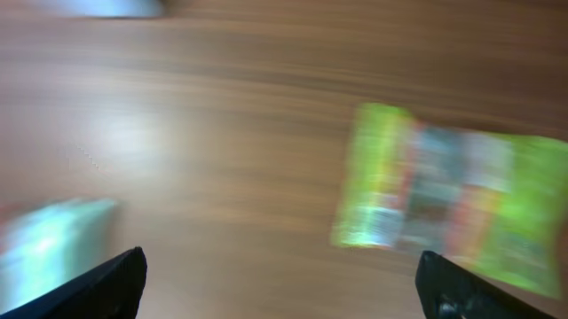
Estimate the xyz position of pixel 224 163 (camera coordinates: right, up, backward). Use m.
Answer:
(-0.059, -0.005, -0.304)

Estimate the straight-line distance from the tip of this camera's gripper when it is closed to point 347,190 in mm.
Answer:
209

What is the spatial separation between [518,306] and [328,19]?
0.305m

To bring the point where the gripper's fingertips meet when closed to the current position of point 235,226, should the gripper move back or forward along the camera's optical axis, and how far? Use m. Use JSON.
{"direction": "forward", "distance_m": 0.204}

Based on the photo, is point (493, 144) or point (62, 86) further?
point (62, 86)

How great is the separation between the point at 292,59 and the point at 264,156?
0.352ft

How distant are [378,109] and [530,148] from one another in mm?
150

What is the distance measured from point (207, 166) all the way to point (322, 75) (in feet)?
0.508

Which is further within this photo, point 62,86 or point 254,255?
point 62,86

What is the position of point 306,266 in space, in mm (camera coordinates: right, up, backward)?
(26, -109, -290)

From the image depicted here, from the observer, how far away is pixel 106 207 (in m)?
0.312

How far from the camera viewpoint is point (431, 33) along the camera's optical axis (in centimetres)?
29.7

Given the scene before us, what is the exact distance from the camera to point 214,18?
1.038 ft

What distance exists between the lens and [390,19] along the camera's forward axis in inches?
11.85

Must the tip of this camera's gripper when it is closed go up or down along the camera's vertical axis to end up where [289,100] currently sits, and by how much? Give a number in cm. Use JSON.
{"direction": "up", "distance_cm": 9.6}

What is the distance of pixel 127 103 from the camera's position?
1.043 ft

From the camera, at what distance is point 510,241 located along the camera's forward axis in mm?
273

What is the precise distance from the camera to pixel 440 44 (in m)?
0.295

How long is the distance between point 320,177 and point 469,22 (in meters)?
0.222

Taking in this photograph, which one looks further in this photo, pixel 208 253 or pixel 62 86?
pixel 62 86

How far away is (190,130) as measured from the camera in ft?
1.017

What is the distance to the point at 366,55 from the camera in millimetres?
300

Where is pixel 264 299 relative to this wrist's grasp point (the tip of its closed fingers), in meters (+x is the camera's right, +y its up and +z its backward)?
(-0.017, -0.109, -0.197)

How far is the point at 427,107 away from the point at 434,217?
111 millimetres

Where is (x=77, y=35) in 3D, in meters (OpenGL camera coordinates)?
(-0.235, 0.143, -0.328)
